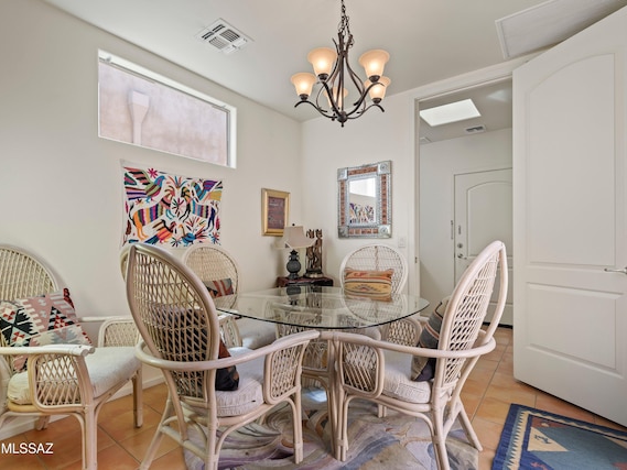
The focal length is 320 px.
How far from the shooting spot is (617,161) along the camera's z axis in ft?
6.35

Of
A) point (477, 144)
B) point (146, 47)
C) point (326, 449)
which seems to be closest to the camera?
point (326, 449)

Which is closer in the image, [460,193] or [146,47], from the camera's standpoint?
[146,47]

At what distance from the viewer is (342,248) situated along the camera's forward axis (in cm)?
369

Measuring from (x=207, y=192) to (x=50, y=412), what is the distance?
6.24 feet

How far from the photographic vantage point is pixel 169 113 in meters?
2.74

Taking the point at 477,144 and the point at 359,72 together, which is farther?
the point at 477,144

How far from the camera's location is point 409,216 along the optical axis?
322 centimetres

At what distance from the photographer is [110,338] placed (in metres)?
1.96

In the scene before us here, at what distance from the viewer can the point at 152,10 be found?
203 centimetres

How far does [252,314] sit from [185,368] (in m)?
0.65

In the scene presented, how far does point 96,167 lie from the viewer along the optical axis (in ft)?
7.25

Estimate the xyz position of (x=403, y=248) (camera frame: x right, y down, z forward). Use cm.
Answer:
(90, 13, 325)

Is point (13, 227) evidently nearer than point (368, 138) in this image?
Yes

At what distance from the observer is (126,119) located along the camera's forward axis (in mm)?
2461

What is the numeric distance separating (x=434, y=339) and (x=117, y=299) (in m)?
2.15

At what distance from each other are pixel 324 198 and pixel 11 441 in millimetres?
3139

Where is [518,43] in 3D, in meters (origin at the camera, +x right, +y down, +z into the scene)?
(1.51, -1.42, 2.42)

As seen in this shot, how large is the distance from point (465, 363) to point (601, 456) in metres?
0.92

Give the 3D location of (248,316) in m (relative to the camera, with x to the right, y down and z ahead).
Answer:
(-0.35, 0.44, 1.73)

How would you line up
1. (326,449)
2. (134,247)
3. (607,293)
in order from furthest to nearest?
(607,293), (326,449), (134,247)

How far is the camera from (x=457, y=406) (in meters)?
1.51

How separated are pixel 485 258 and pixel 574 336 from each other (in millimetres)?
1495
